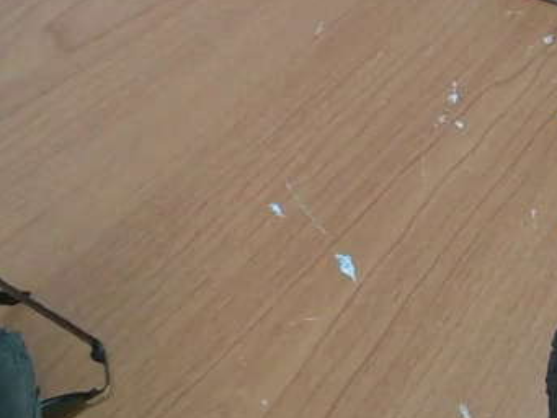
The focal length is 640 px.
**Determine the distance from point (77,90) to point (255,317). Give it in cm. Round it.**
14

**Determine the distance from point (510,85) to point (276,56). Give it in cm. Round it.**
13

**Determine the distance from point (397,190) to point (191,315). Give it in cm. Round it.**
11

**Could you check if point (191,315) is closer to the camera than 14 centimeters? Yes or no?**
no

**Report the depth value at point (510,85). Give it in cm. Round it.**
33

